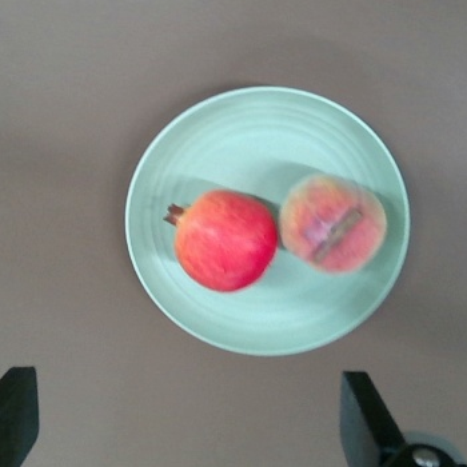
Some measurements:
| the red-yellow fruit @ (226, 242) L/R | right |
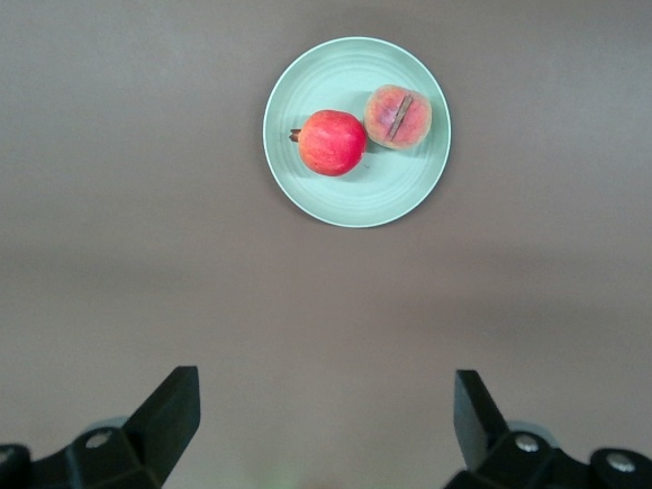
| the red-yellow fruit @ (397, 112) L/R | right |
